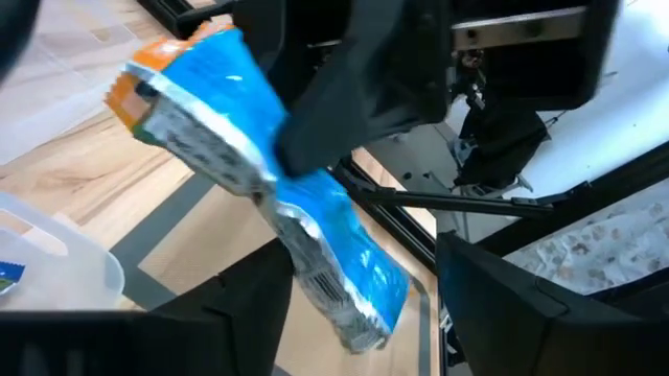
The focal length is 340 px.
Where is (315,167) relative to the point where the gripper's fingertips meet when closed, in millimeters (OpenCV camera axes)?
(-17, -26, -8)

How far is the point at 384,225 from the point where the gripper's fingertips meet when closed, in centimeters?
52.1

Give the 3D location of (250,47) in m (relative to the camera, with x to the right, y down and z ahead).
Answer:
(-0.035, -0.059, 0.137)

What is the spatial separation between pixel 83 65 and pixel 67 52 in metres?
0.019

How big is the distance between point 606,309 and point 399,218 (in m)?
0.594

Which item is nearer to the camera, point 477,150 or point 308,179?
point 308,179

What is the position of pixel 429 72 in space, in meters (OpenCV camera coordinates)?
(0.035, -0.045, 0.127)

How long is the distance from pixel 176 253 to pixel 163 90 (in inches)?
11.40

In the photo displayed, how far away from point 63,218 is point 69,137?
9.1cm

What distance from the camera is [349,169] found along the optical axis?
24.46 inches

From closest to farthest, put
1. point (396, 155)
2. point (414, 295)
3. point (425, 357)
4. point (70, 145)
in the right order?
point (70, 145) < point (425, 357) < point (414, 295) < point (396, 155)

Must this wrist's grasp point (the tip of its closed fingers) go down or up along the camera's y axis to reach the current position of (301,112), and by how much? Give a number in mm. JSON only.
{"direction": "up", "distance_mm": 42}

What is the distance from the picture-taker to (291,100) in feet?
0.450

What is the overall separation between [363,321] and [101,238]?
280mm

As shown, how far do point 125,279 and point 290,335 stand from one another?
6.75 inches

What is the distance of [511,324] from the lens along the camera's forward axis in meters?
0.068

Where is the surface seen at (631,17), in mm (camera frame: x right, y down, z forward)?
(2864, -1694, 3260)

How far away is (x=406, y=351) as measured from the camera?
477 mm

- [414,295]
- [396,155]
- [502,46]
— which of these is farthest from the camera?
[396,155]

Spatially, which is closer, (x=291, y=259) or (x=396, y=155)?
(x=291, y=259)

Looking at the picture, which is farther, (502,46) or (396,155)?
(396,155)

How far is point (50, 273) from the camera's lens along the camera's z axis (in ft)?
0.828

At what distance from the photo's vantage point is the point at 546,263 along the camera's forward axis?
8.029ft

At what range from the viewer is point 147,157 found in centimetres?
36.9

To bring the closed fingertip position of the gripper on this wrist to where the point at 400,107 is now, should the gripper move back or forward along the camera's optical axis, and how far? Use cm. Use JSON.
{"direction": "forward", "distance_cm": 2.6}

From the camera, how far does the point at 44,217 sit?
0.270m

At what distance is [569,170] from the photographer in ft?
11.380
